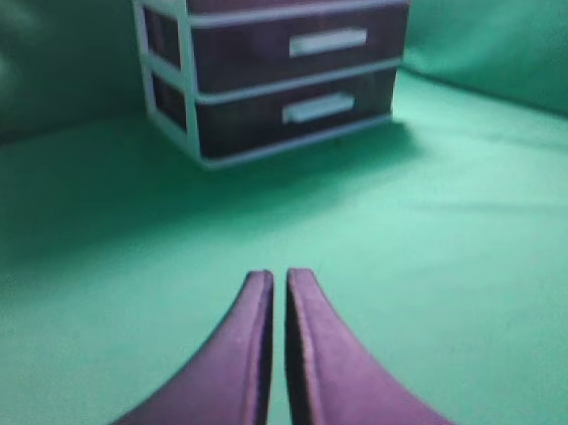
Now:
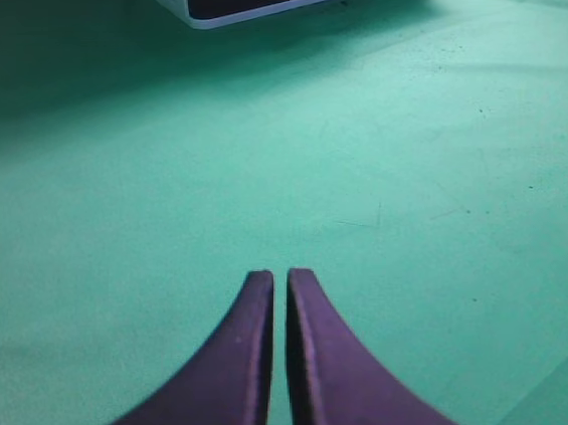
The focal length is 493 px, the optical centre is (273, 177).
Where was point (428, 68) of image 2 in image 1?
[413, 206]
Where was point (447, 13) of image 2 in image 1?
[429, 153]
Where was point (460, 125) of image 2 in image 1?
[444, 262]
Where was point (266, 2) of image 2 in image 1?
[269, 144]
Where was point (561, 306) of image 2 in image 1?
out of view
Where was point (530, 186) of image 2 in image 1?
[508, 324]
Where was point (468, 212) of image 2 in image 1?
[453, 351]
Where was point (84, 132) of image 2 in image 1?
[106, 270]
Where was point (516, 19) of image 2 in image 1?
[490, 159]
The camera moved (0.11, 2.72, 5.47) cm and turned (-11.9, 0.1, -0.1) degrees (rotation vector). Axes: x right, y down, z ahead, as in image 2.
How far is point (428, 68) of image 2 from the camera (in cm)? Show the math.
Same point in image 1: (413, 206)
Lens distortion: small
With the camera's turn undone = (413, 206) rotated by (11.9, -0.1, 0.1) degrees = (413, 103)
Shift in y = 103 - 68 = 35 px
Pixels from centre = 103 - 177 = -74 px
Depth = (focal length * move down - pixels from centre * move ahead) / shift = (493 * 2.72 - (-74) * 5.47) / 35 = (1340.96 - (-404.78)) / 35 = 1745.74 / 35 = 49.9 cm
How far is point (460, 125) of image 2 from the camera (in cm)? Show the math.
Same point in image 1: (444, 262)
Lens distortion: small
With the camera's turn undone = (444, 262) rotated by (11.9, -0.1, 0.1) degrees = (441, 159)
Shift in y = 159 - 125 = 34 px
Pixels from centre = 159 - 177 = -18 px
Depth = (focal length * move down - pixels from centre * move ahead) / shift = (493 * 2.72 - (-18) * 5.47) / 34 = (1340.96 - (-98.46)) / 34 = 1439.42 / 34 = 42.3 cm
